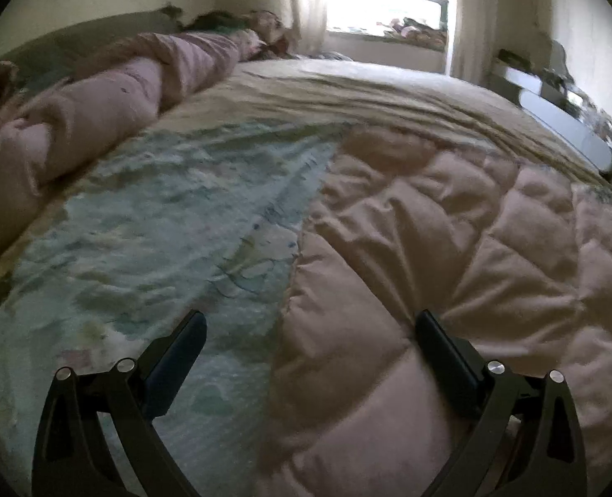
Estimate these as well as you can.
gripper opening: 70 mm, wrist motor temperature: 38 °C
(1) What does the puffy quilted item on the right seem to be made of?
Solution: It seems to be made of soft padded fabric.
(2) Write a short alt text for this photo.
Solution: A two-jawed black gripper reaches over a bed with a quilted pinkish cover.
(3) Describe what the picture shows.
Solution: Two black gripper jaws are in front of an unmade bed with bunched-up bedding, and there is a bright window with curtains in the background.
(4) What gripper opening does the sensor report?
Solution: The reported gripper opening is 70 mm.
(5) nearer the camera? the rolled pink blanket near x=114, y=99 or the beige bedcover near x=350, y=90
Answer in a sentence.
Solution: The rolled pink blanket is in front.
